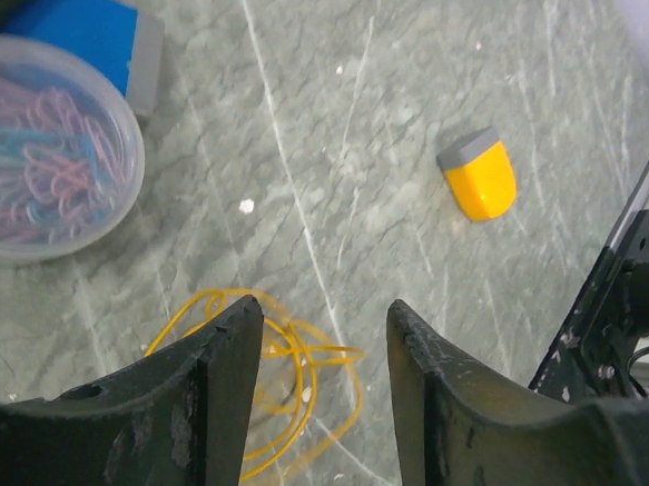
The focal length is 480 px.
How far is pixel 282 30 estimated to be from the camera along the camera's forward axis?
247 millimetres

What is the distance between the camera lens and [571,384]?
364mm

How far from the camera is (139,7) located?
207 mm

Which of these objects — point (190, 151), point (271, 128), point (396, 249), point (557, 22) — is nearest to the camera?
point (190, 151)

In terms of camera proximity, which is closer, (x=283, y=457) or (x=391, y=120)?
(x=283, y=457)

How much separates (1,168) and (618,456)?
0.155 m

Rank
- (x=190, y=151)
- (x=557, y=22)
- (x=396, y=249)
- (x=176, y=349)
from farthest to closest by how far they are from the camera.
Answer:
1. (x=557, y=22)
2. (x=396, y=249)
3. (x=190, y=151)
4. (x=176, y=349)

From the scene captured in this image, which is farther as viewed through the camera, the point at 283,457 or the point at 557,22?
the point at 557,22

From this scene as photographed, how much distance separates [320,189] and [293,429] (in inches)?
4.70

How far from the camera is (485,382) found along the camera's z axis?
8.3cm

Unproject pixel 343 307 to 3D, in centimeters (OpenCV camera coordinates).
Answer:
(1.0, 3.4, 25.1)

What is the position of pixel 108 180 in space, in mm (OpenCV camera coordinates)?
(-64, -18, 145)

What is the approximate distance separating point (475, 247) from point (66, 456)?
0.297 metres

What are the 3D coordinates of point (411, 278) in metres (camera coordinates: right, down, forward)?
(0.051, 0.021, 0.281)

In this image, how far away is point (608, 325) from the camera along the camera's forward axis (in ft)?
1.274

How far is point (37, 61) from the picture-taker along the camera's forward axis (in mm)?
135

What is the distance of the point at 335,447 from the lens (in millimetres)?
239

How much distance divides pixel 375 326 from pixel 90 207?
16.3 cm

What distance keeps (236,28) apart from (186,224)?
0.324ft

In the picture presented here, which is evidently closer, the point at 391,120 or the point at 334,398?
the point at 334,398

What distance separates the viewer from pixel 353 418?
0.247 meters

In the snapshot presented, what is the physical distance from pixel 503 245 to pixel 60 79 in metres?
0.285

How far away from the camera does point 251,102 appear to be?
0.233 metres
